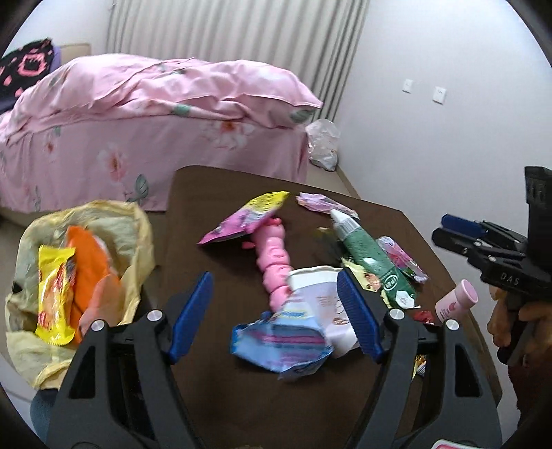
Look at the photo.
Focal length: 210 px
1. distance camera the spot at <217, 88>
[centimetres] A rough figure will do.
~37 centimetres
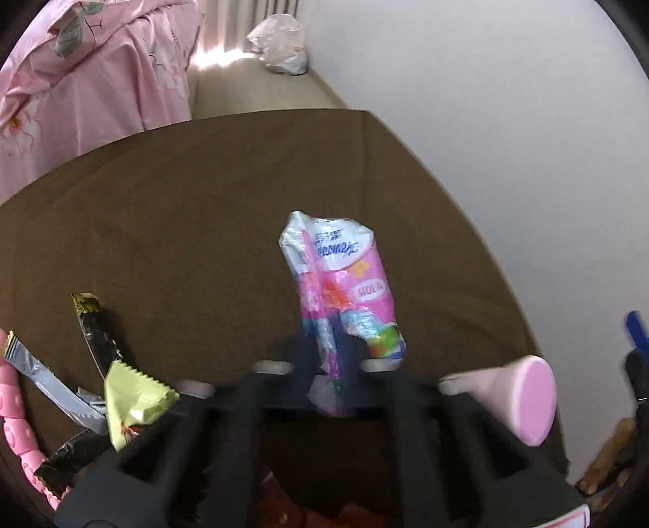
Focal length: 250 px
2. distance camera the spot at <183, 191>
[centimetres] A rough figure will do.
~15 centimetres
